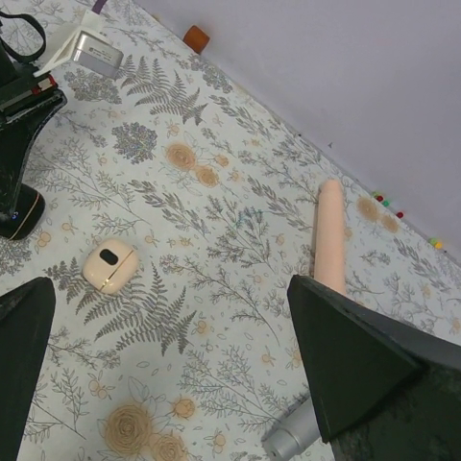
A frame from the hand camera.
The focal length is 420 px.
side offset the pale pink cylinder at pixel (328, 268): 18.3 centimeters to the right
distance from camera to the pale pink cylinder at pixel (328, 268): 48.4 centimeters
